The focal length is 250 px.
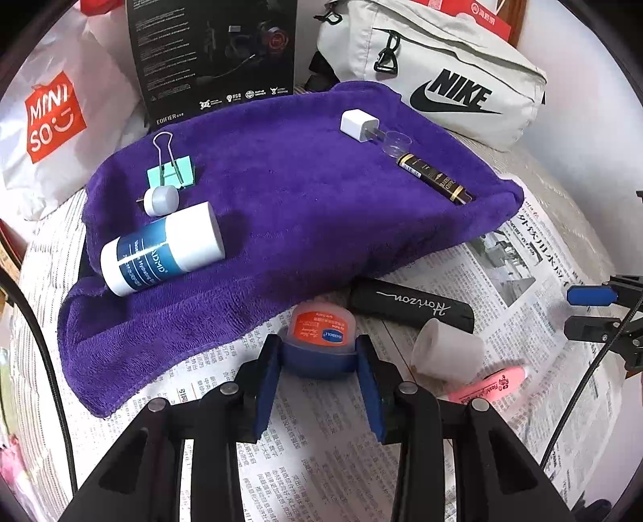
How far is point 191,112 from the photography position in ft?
0.811

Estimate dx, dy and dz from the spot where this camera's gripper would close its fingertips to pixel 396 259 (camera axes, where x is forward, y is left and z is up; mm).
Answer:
(8, -46, 46)

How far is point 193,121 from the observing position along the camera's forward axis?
0.606 ft

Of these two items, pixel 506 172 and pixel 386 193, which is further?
pixel 506 172

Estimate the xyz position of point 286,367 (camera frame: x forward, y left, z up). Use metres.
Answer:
(0.112, 0.015, -0.042)

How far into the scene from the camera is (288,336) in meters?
0.113

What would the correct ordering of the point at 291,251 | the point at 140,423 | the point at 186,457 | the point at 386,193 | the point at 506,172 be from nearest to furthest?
the point at 140,423 < the point at 186,457 < the point at 291,251 < the point at 386,193 < the point at 506,172

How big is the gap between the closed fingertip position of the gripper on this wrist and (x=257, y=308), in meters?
0.039

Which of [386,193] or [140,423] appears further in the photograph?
[386,193]

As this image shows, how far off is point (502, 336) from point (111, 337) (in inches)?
9.16

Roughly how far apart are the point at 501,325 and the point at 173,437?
19.5 cm

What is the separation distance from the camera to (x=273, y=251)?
14.9 centimetres

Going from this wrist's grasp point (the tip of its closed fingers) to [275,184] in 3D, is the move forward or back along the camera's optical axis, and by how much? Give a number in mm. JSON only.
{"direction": "forward", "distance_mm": 50}

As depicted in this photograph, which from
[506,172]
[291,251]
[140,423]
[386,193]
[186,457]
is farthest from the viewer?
[506,172]

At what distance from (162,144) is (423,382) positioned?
287 millimetres

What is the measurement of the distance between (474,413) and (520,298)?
144 mm

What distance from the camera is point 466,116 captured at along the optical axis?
0.244m

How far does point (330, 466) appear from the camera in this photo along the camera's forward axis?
9.6 cm

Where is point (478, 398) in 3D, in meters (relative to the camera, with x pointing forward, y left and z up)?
(0.066, -0.056, -0.042)

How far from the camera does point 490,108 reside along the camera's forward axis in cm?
22.0

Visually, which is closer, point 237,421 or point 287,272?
point 237,421

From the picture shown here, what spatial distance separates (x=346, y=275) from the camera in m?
0.127

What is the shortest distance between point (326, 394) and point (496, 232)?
199mm

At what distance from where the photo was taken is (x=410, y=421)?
0.209ft

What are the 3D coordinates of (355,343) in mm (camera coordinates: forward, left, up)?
(115, -18, -31)

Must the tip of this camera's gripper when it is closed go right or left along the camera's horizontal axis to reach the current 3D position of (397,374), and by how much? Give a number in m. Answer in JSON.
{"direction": "right", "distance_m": 0.031}

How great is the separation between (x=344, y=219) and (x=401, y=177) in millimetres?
81
